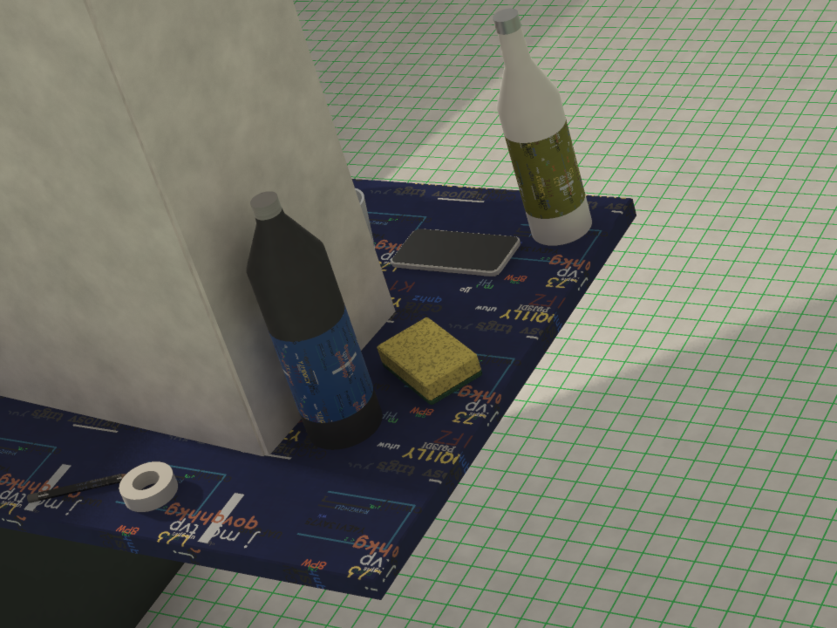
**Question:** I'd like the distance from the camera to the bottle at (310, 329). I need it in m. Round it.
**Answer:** 2.2 meters

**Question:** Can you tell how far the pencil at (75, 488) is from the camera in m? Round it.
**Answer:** 2.4 meters

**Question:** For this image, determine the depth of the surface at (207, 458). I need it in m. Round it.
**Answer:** 2.4 meters

